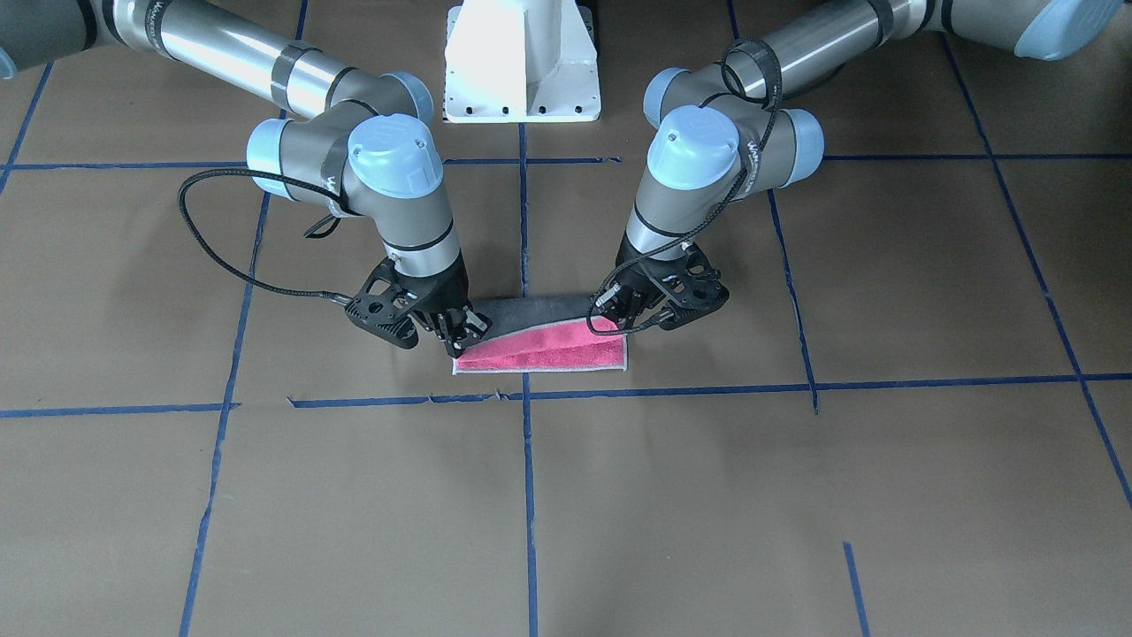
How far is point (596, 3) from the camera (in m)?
1.15
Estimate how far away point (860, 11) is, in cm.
72.3
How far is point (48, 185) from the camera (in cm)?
93.1
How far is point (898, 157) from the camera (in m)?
1.03
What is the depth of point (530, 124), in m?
1.02
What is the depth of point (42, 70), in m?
1.02
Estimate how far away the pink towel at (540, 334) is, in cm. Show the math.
Actual size ≈ 10.6 cm
Opposite edges: (539, 297), (540, 371)
Apparent size = sqrt((540 - 539)^2 + (371 - 297)^2) = 74 px
Focal length ≈ 610 px
Depth = focal length * actual size / apparent size = 610 * 10.6 / 74 = 87.4 cm
